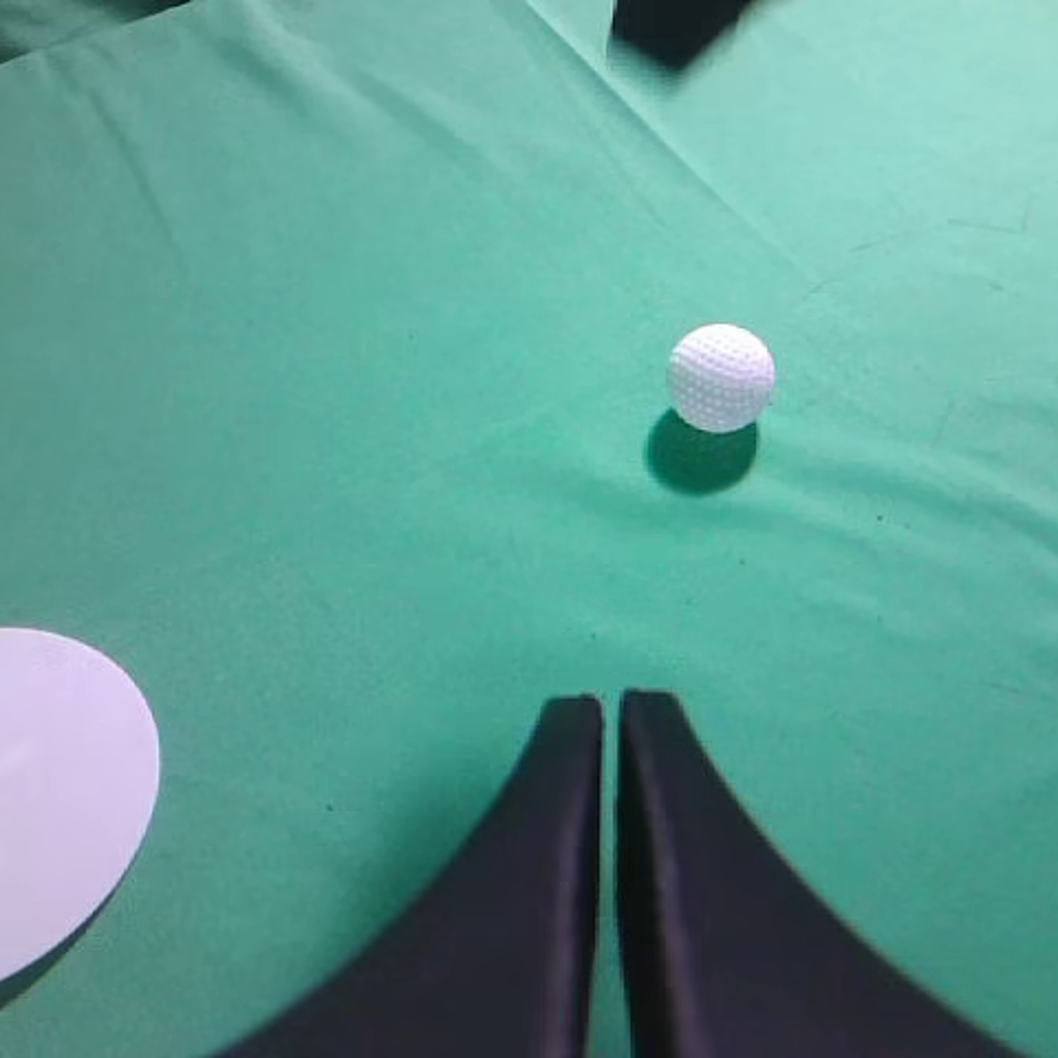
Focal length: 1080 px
To grasp the ball, the gripper must open about 0.038 m.
The scene depth at the ball is 0.389 m.
